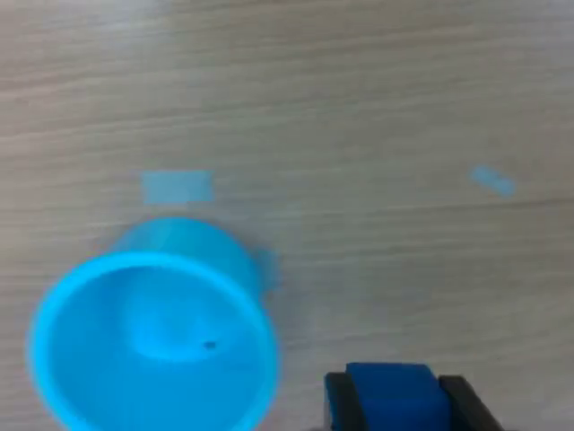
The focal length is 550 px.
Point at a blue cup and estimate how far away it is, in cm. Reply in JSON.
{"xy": [152, 338], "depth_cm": 30.0}
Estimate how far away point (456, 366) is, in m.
0.315
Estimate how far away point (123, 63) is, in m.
0.258
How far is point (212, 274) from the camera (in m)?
0.215
